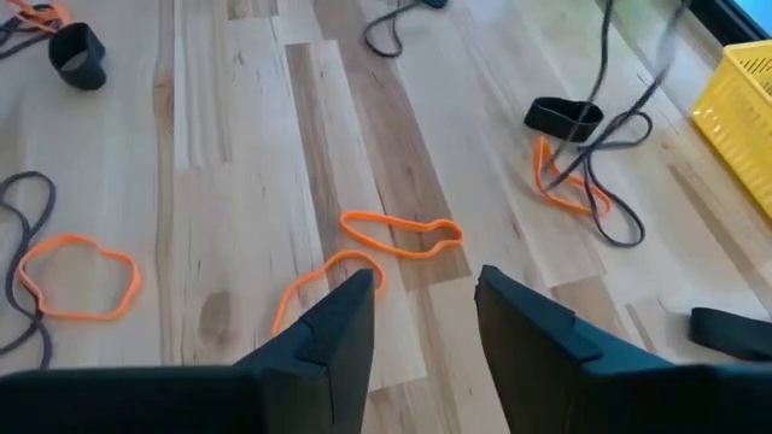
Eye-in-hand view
Question for the scene: gripper goes 30 cm ahead in its facing direction — is the yellow basket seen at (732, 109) still beyond it?
Answer:
Nope.
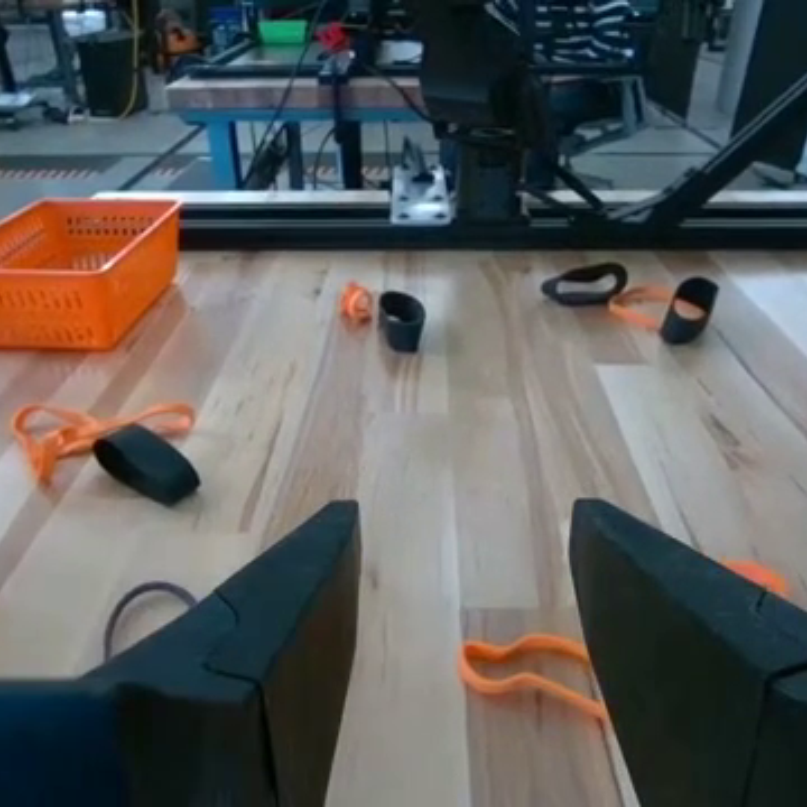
Question for the scene: gripper goes 16 cm ahead in its facing direction — is the orange basket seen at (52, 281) still beyond it?
Answer:
Yep.
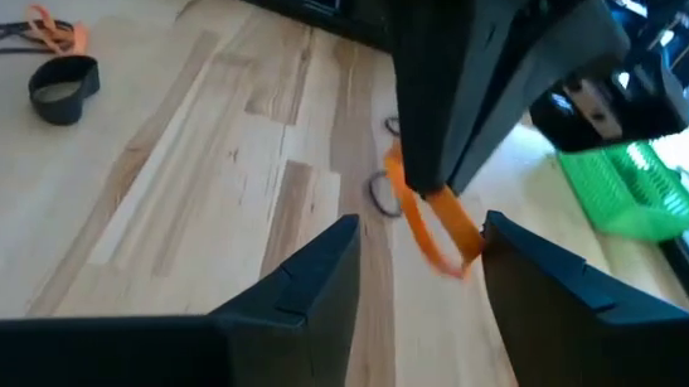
Question for the scene: gripper goes 11 cm ahead in its facing direction — is the green basket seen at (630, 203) still beyond it?
Answer:
Yep.
